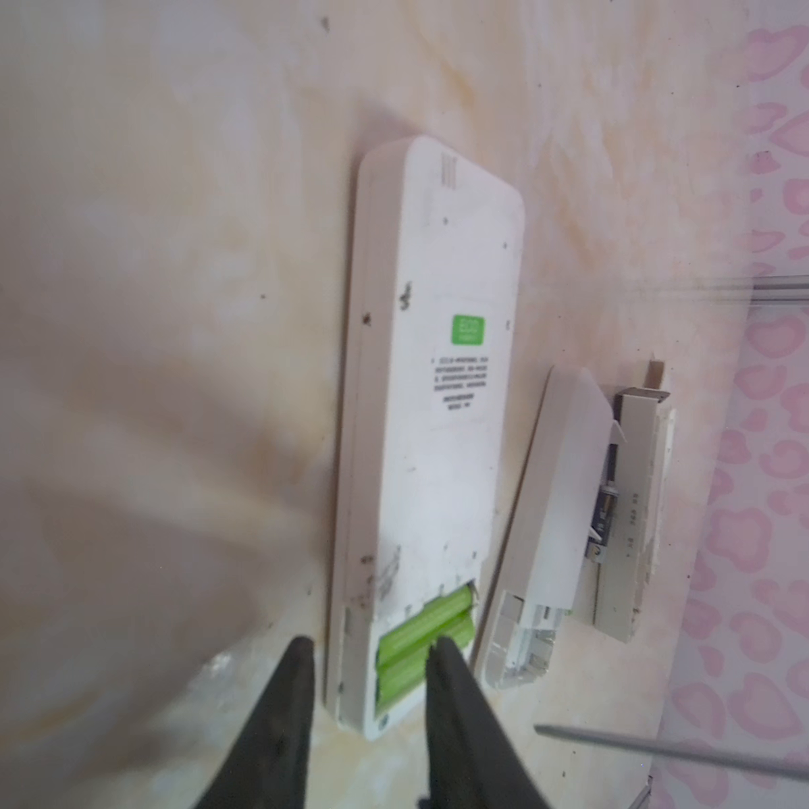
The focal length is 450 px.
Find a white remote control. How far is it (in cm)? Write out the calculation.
Position in the image: (432, 420)
Edge pixels: (403, 717), (443, 145)
Size in pixels = √((443 − 403)² + (717 − 145)²) = 573 px
True size ≈ 13.5 cm
Depth = focal length × true size / size in pixels = 450 × 13.5 / 573 = 10.6 cm
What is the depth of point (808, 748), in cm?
58.2
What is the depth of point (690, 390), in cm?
44.7
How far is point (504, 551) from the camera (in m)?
0.185
